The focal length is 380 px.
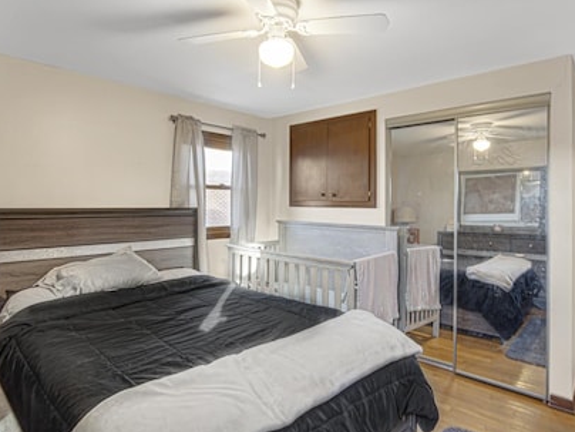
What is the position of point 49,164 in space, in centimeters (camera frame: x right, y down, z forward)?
(-178, -39, 282)

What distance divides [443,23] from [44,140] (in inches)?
110

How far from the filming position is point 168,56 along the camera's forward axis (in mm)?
2603

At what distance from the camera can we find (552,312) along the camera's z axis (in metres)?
2.72

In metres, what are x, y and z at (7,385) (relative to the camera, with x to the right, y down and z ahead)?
(-1.32, 0.79, 1.83)

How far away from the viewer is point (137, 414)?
128 centimetres

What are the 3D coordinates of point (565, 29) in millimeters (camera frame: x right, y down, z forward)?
(1589, -1070, 2157)

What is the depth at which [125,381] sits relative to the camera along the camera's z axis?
1539 millimetres

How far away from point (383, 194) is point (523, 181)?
1.12 meters

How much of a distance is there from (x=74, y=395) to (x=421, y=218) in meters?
2.93

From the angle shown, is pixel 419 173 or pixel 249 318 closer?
pixel 249 318

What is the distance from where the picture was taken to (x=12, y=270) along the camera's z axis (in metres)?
2.57

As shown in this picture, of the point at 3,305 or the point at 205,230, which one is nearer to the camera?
the point at 3,305

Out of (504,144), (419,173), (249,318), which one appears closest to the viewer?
(249,318)

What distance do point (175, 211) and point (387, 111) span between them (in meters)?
2.15

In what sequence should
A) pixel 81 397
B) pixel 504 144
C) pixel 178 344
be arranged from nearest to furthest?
1. pixel 81 397
2. pixel 178 344
3. pixel 504 144

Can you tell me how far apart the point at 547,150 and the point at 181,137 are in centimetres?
296

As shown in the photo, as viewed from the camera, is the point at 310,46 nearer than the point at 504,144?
Yes

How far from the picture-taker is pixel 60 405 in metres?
1.46

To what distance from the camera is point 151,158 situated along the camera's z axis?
3417 mm

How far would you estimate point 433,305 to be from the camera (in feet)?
11.4

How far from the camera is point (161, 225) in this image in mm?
3380

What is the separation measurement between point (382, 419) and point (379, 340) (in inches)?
14.0
